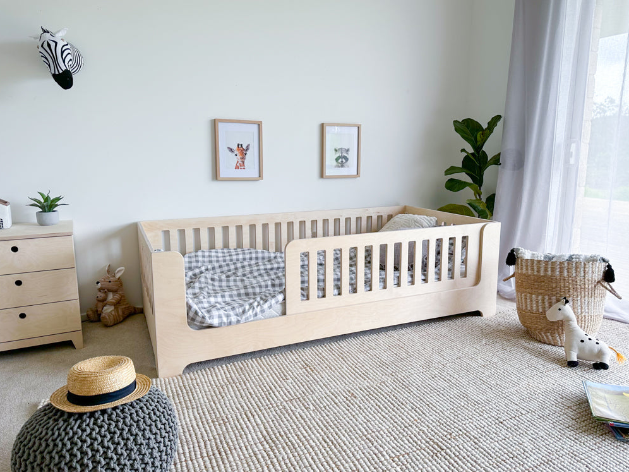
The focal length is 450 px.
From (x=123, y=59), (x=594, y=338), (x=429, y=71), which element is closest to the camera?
(x=594, y=338)

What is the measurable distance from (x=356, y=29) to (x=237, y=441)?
2.75 metres

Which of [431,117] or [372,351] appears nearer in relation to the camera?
[372,351]

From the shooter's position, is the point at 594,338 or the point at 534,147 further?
the point at 534,147

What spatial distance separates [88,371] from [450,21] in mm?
3466

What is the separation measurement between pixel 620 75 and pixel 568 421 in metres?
1.97

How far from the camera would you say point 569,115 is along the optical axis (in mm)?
2762

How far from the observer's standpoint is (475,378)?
6.44 ft

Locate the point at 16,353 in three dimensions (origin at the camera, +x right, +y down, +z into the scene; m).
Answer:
(-1.49, 0.59, 2.23)

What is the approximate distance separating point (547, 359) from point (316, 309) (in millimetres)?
1149

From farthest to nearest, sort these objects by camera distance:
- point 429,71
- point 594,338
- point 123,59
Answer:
point 429,71 → point 123,59 → point 594,338

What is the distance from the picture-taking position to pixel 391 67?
331 centimetres

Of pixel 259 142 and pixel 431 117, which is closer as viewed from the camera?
pixel 259 142

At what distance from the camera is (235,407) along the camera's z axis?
173 centimetres

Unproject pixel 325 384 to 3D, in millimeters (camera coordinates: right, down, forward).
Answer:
(47, 634, 1907)

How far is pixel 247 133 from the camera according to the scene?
288 cm

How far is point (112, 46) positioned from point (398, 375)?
2.32m

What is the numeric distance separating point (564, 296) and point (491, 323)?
0.48 metres

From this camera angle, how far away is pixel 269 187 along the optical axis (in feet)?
9.87

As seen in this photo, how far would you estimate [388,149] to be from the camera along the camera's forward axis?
3402mm

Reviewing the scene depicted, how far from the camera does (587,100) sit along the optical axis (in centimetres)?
269

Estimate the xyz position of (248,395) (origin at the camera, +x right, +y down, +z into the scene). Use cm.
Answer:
(-27, 65, 182)

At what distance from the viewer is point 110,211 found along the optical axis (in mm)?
2629
